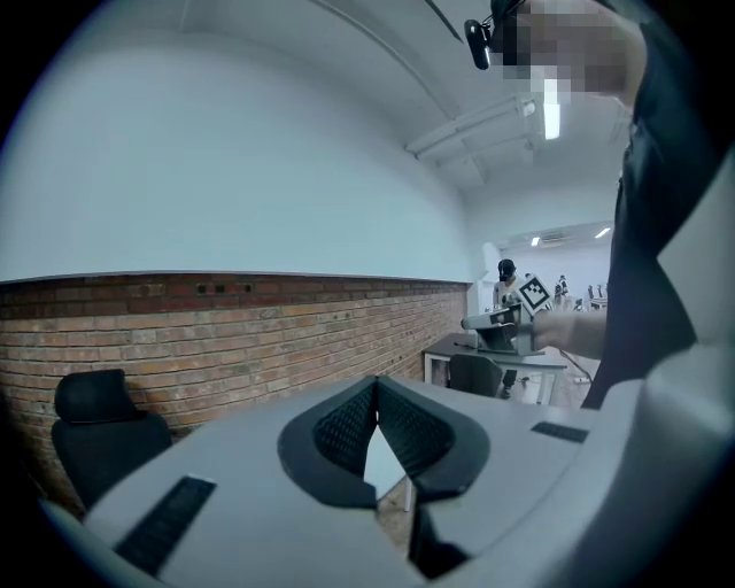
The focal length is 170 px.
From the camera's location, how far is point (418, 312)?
5.275ft

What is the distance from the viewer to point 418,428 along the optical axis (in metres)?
0.069

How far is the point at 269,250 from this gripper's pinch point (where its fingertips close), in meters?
0.688

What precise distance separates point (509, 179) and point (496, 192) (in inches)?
13.07

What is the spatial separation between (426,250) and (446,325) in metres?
1.063

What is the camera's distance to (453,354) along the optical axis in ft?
4.627

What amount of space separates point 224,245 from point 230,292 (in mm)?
217

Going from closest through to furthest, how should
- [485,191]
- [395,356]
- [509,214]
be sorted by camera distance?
[395,356], [509,214], [485,191]

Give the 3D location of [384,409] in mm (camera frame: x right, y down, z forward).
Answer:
(9, 72, 96)

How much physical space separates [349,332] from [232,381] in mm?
672

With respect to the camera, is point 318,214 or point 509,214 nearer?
point 318,214

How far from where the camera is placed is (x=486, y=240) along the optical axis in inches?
100.30

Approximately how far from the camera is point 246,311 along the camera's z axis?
66.2 centimetres

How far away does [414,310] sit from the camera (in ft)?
5.113

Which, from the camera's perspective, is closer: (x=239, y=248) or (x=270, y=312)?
(x=239, y=248)

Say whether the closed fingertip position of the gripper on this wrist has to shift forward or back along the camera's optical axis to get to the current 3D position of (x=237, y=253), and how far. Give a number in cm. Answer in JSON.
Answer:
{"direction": "forward", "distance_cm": 42.5}

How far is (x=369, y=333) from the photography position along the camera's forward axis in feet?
3.798

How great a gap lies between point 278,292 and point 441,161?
2.684m

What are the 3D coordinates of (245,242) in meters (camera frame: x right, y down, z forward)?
(-0.467, -0.189, 0.555)

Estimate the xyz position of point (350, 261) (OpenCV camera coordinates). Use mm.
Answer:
(-100, -170, 904)

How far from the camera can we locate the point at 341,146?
0.892 metres

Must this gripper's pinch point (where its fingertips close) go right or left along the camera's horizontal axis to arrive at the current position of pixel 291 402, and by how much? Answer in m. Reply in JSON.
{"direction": "left", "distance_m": 0.047}

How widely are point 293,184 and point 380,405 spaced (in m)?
0.901

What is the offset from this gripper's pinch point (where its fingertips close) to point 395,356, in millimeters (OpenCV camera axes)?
(199, 456, 1224)

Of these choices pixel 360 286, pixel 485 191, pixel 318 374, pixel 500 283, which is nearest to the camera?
pixel 318 374

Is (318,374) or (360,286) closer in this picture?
(318,374)

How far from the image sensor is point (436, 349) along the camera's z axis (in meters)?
1.598
